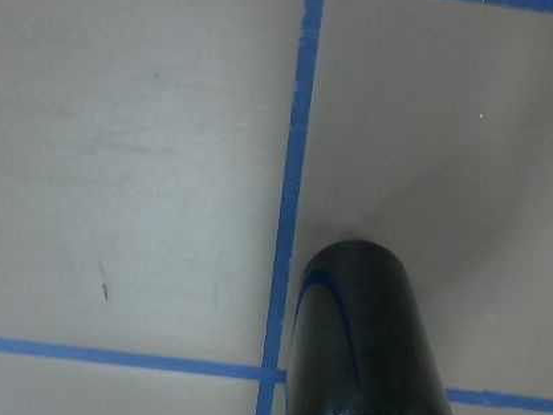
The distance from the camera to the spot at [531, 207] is 34.4 centimeters.
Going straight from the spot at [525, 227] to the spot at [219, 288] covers 18.5 centimeters.
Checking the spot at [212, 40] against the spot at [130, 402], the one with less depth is the spot at [212, 40].
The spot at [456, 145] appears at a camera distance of 33.9 centimeters.
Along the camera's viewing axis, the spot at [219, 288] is 37.2 centimeters out.
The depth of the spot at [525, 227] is 34.7 centimeters.
